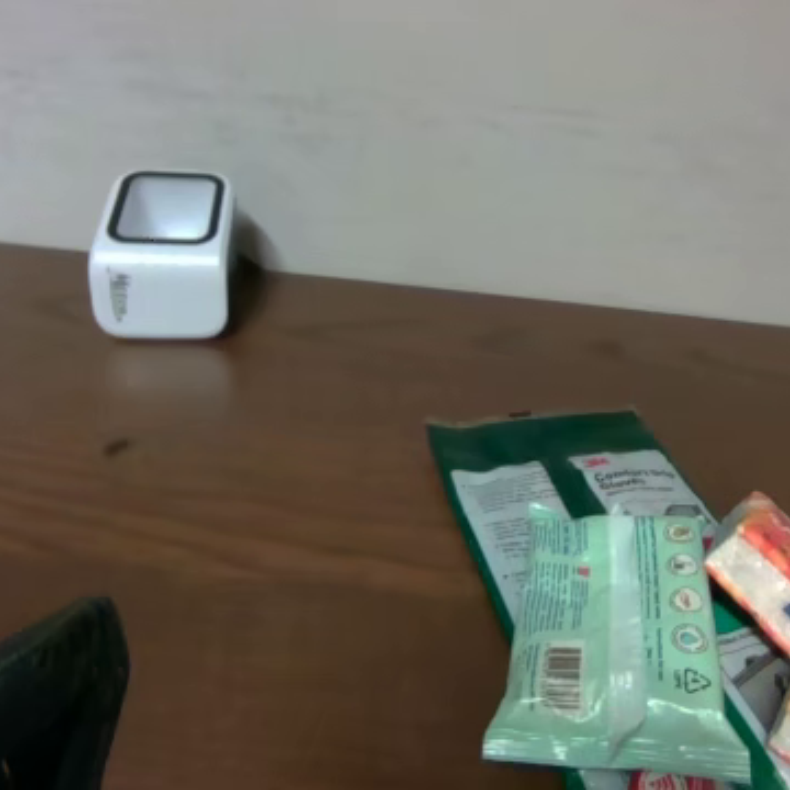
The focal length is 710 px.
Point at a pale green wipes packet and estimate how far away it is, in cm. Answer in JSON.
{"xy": [613, 701], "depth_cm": 24.1}
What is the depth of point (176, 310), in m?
0.484
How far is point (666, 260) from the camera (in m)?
0.598
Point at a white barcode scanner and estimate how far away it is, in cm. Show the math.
Pixel: (163, 253)
Endpoints: (91, 254), (231, 254)
Size in the image = 231 − 91 = 140 px
True size ≈ 8.9 cm
Depth = focal length × true size ÷ size in the image = 710 × 8.9 ÷ 140 = 45.1 cm
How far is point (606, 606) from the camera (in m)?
0.277
